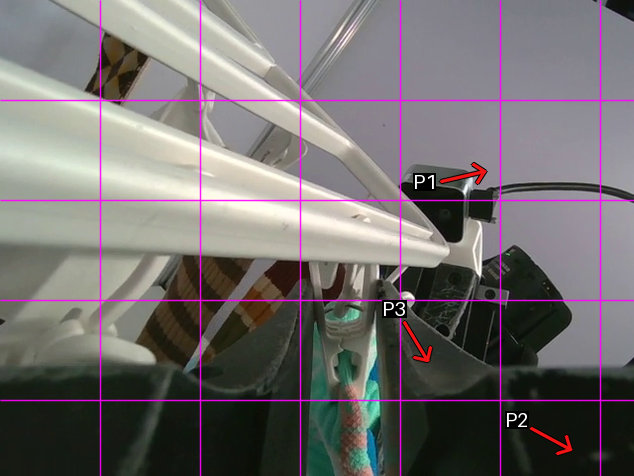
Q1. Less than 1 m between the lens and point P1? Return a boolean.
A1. True

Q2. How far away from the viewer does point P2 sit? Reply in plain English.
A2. In camera coordinates, point P2 has a depth of 0.030 m.

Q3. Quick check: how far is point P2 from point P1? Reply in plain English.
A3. The estimated distance from point P1 to point P2 is 0.794 m.

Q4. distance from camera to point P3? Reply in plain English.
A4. In camera coordinates, point P3 has a depth of 0.078 m.

